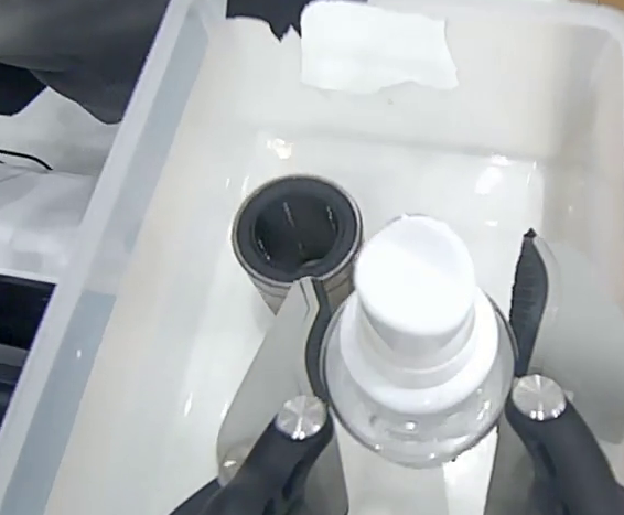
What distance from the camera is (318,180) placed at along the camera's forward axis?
0.749 feet

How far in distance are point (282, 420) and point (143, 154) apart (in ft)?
0.512

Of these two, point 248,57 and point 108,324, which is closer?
point 108,324

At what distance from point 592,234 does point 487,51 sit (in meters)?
0.100

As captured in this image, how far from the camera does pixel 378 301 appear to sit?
79 mm

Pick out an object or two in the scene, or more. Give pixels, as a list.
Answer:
- clear bin (118, 164)

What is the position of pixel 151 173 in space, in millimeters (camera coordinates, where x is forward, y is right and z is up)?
(228, -62, 32)

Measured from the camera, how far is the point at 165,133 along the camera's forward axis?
0.235m

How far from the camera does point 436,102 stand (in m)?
0.277

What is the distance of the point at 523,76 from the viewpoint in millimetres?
245

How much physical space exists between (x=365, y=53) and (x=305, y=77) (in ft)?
0.127

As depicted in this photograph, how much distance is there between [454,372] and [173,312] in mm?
216

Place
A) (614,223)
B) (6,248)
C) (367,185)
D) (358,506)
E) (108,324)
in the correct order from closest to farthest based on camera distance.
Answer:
(614,223) < (108,324) < (358,506) < (367,185) < (6,248)

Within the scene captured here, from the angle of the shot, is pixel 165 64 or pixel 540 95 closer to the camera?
pixel 165 64

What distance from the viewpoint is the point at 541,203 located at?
0.927ft

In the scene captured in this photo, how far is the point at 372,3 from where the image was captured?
9.25 inches

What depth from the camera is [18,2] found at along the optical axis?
19.25 inches

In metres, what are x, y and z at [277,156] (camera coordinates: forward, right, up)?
(0.323, -0.020, 0.058)
